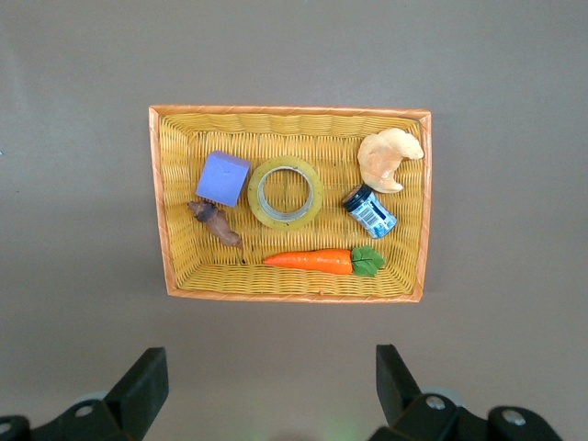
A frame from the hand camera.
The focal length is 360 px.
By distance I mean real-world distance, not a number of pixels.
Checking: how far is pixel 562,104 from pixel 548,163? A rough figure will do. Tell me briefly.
The distance of pixel 562,104 from pixel 548,163 is about 9 cm.
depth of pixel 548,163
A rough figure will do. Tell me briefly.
The camera's distance to pixel 548,163 comes out to 56 cm.
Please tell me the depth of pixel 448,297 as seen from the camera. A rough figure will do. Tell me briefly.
Along the camera's viewing axis, pixel 448,297 is 60 cm out.
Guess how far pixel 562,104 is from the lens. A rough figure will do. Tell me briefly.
By my estimate, pixel 562,104 is 54 cm from the camera.
